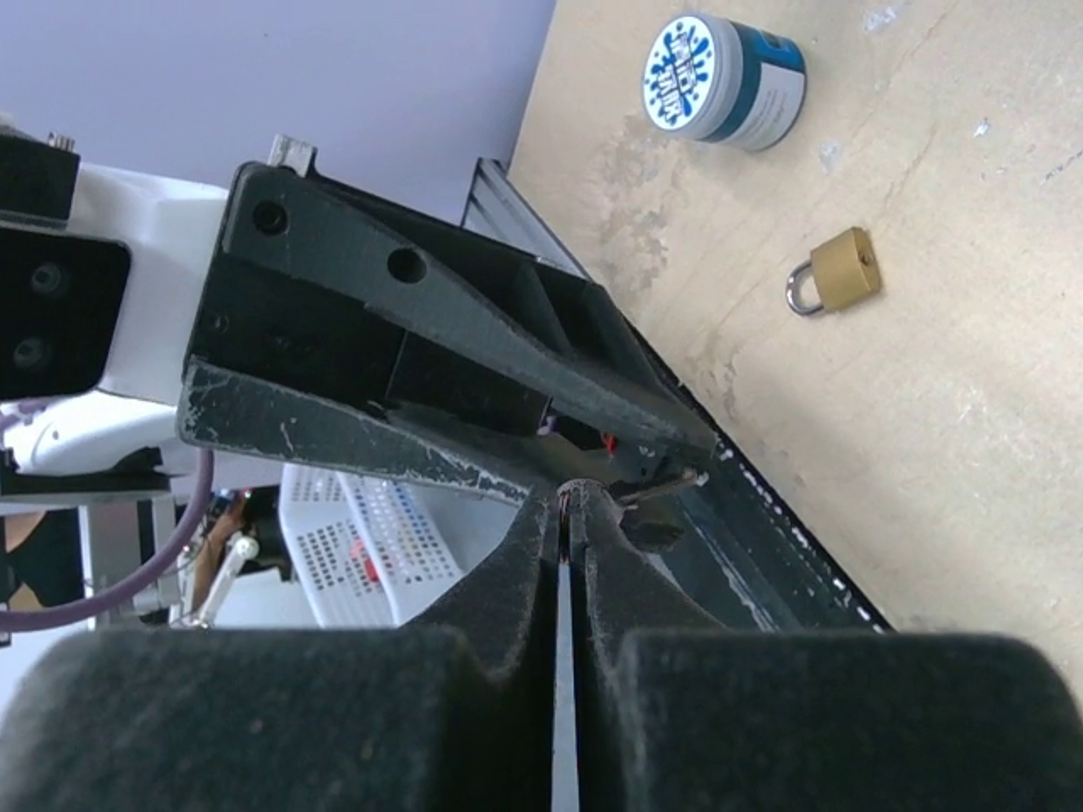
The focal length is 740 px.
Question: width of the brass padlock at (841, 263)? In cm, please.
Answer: Approximately 3.6 centimeters

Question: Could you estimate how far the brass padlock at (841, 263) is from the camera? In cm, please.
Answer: Approximately 39.0 centimeters

